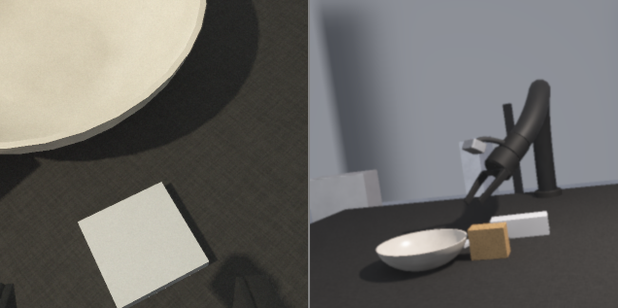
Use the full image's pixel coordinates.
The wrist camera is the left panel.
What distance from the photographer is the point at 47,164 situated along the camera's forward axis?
23.5 cm

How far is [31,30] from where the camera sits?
280 mm

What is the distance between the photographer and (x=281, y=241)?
0.21 metres

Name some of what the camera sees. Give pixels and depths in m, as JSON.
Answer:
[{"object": "bowl", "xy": [17, 55], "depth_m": 0.270}, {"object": "tile", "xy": [142, 246], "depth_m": 0.204}]

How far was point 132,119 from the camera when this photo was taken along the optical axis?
248 millimetres

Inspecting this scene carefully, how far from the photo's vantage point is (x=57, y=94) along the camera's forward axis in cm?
25.4

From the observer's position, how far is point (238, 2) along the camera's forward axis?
293mm

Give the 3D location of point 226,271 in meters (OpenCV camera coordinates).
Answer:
(0.033, 0.054, 0.204)

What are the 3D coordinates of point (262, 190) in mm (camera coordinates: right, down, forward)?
(54, 18, 224)

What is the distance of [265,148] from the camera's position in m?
0.24

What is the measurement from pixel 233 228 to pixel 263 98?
8.0 cm

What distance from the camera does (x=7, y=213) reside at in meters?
0.22
